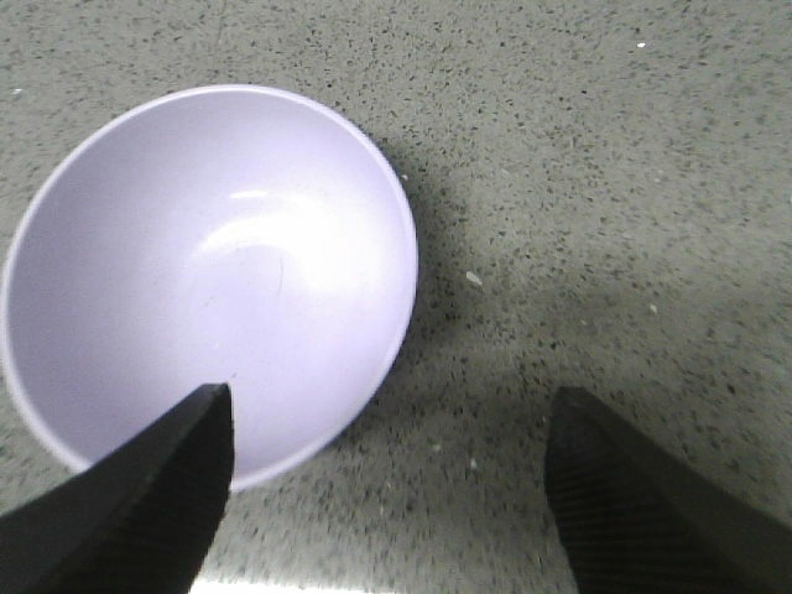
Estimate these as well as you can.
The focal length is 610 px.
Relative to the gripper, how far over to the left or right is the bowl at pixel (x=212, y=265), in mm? That's 71 millimetres left.
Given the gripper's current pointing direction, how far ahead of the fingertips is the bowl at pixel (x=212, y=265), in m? Estimated 0.130 metres.
